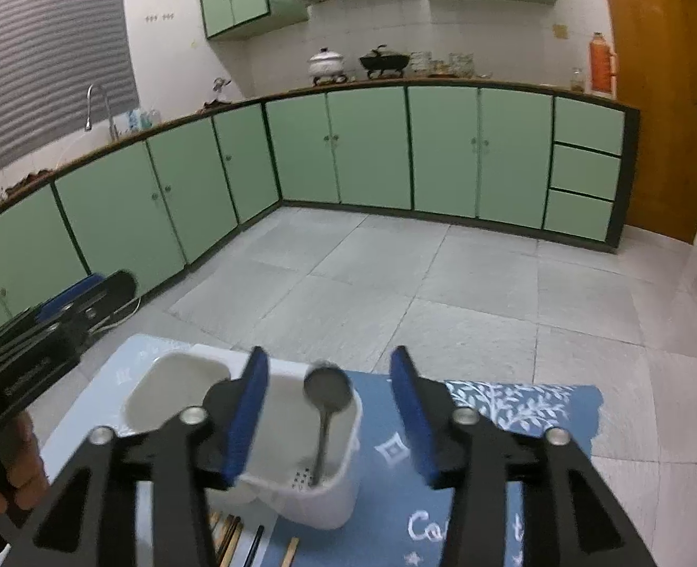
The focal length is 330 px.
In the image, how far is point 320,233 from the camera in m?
1.765

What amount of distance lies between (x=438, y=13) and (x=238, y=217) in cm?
181.7

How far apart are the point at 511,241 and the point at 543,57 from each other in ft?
3.852

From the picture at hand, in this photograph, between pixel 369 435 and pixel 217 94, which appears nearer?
pixel 369 435

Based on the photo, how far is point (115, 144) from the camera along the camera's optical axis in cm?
103.3

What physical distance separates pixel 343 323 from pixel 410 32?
1831 mm

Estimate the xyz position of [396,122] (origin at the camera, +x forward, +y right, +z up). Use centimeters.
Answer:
(151.6, 25.6, 82.7)

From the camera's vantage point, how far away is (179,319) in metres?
1.268

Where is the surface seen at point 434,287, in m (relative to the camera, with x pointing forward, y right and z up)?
(1.274, 0.345, -0.016)

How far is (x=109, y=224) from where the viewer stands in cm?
111.6

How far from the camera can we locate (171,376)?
0.665ft

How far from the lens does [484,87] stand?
120.2 centimetres

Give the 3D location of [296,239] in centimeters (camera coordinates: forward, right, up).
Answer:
(174.3, -28.6, 23.9)

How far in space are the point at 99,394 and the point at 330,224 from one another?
1630 millimetres

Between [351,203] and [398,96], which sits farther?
[351,203]

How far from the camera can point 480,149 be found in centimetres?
139.2

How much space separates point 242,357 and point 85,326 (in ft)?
0.354

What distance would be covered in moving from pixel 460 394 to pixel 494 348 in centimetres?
78.0

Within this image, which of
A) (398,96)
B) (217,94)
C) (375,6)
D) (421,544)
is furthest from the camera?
(217,94)

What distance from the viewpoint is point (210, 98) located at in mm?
1963

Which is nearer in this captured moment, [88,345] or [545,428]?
[545,428]

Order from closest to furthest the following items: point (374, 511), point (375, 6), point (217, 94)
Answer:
point (374, 511) → point (375, 6) → point (217, 94)

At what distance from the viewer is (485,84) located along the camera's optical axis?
46.75 inches
